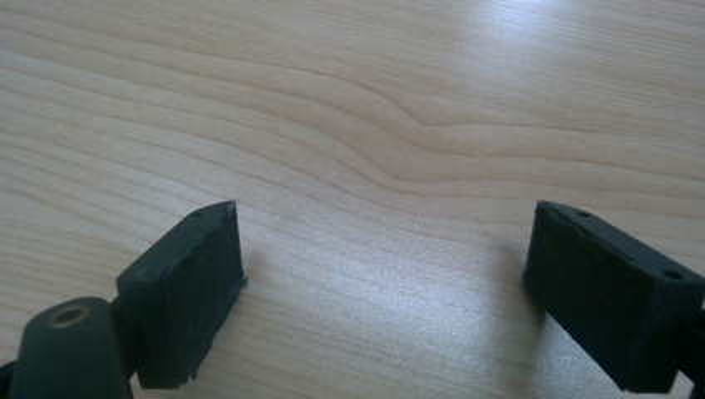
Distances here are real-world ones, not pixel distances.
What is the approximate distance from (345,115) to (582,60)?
99 mm

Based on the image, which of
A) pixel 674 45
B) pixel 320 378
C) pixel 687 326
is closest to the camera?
pixel 687 326

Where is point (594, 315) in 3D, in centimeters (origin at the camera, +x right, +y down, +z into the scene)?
(4.6, 2.2, 6.9)

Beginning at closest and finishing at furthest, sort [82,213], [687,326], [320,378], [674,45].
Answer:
[687,326]
[320,378]
[82,213]
[674,45]

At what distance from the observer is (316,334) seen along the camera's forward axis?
9.5 cm

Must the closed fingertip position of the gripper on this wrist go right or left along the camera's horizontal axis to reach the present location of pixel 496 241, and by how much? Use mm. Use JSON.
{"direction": "right", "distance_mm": 34}

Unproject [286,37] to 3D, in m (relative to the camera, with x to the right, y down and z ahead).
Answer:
(-0.027, -0.068, 0.151)

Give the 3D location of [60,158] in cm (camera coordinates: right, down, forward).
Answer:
(-9.9, -1.4, 12.2)

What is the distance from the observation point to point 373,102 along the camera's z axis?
133 millimetres

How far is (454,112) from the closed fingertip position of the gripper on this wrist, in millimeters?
51

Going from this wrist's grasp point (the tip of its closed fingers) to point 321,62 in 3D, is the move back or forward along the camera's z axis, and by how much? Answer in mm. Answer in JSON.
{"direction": "forward", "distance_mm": 31}

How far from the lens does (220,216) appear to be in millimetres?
78

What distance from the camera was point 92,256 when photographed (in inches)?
4.14

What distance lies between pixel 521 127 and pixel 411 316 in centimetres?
7.8

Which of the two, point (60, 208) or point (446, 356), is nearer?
point (446, 356)

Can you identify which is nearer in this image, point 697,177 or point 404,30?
point 697,177

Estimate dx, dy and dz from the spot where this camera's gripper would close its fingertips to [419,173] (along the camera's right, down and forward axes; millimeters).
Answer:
(13, -15, 6)

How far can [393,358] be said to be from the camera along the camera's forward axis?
0.302 ft

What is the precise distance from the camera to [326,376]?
90mm

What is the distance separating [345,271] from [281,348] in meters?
0.026

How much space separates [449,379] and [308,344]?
0.037 metres

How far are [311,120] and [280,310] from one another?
66 mm

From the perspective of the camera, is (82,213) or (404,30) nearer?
(82,213)

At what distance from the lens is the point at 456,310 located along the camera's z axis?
0.321 feet

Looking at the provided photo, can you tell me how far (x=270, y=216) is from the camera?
0.111m

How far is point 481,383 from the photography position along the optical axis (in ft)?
0.293

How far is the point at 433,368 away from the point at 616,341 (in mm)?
42
